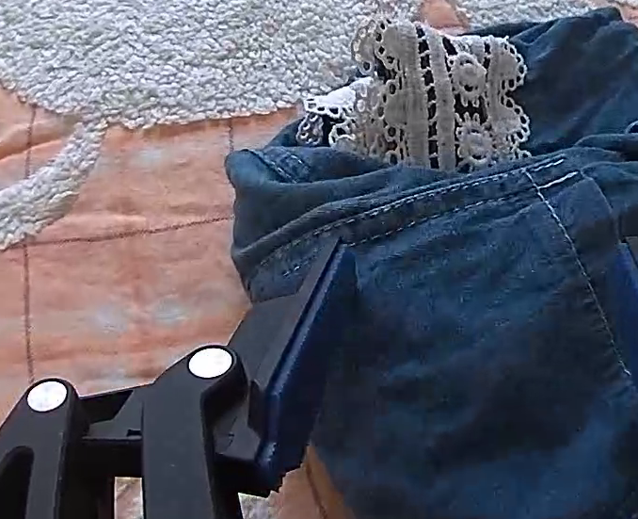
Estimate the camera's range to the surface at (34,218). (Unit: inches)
7.4

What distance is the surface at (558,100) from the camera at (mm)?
187

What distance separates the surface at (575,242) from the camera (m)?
0.131

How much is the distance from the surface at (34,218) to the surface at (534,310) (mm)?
164

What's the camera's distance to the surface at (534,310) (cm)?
12.7

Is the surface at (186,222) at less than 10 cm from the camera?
No.

